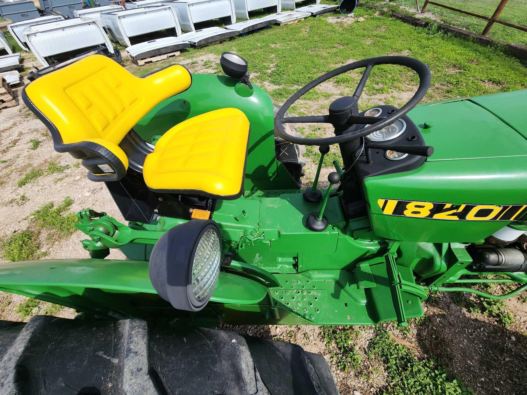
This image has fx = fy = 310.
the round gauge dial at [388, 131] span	11.5 cm.
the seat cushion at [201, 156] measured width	40.1 cm.
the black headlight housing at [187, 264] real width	15.0 cm.
